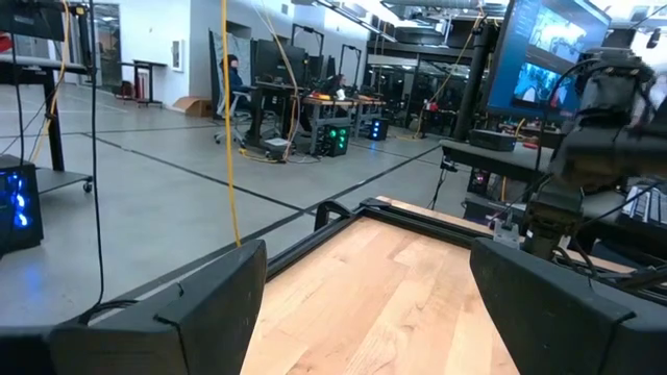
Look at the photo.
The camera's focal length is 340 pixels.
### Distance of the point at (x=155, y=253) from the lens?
1.99 m

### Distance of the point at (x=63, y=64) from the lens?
2.32 m

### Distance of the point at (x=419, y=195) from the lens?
3.74 m

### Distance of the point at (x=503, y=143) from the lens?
1.10 m

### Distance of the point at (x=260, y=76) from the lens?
4.32 m

